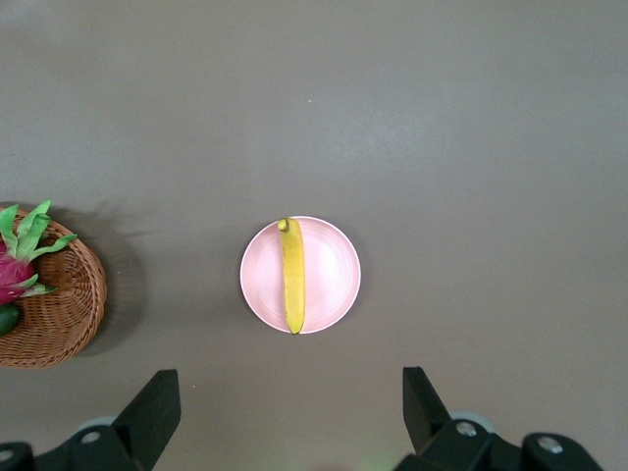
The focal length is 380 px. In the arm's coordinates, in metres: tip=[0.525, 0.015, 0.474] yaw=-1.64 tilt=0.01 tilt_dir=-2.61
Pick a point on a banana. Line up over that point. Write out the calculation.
Banana: pixel (288, 226)
Where the gripper would land: (304, 236)
Offset right in the picture ≈ -0.022 m
Offset up in the picture ≈ 0.025 m
Picture right, in the arm's axes = (cos(yaw), sin(yaw)) = (cos(-1.64), sin(-1.64)) = (-0.069, -0.998)
Picture up, in the arm's axes = (-sin(yaw), cos(yaw)) = (0.998, -0.069)
Move = offset right * picture right + offset up * picture up = -0.022 * (-0.069, -0.998) + 0.025 * (0.998, -0.069) = (0.026, 0.020) m
New position = tip + move = (0.525, 0.015) + (0.026, 0.020) = (0.551, 0.035) m
Distance to move = sqrt(0.026^2 + 0.020^2) = 0.033 m
Lined up to begin with (within 0.02 m)? 0.033 >= 0.02, so no
